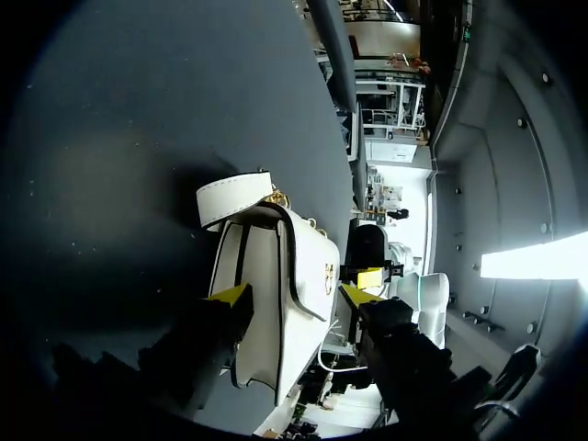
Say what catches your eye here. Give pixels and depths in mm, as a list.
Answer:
- bag [267,304]: 107 mm

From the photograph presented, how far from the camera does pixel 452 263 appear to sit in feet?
12.79

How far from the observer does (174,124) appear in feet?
0.27

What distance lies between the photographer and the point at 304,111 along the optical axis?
25.2 centimetres

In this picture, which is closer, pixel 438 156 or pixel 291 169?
pixel 291 169

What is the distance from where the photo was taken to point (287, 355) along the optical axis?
0.337 feet

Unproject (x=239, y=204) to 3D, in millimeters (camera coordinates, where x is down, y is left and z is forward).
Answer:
(-7, 26, 92)

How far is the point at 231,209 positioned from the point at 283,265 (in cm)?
4.3

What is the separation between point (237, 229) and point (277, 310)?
2.28 inches

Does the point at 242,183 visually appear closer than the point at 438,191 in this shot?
Yes

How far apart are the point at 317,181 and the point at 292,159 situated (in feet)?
0.38

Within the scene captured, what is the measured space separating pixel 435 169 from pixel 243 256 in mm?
6157

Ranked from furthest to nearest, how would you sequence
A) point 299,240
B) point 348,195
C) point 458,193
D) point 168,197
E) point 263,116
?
point 458,193, point 348,195, point 263,116, point 299,240, point 168,197

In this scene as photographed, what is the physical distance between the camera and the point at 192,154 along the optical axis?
0.321 ft

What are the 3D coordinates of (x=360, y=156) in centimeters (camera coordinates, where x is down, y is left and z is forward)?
(-49.2, -53.0, 142.9)

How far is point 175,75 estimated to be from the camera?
7.1cm

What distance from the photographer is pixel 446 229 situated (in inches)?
168.35

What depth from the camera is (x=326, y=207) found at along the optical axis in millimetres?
417
